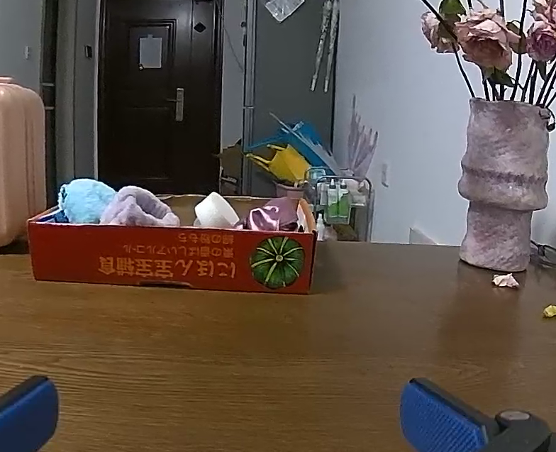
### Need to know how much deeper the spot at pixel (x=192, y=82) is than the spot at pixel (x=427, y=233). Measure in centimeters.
315.6

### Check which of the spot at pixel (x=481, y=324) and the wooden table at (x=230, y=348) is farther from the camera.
spot at pixel (x=481, y=324)

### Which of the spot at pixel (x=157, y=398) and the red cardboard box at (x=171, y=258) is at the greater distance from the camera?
red cardboard box at (x=171, y=258)

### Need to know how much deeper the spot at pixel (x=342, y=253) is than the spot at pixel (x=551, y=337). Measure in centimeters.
27.1

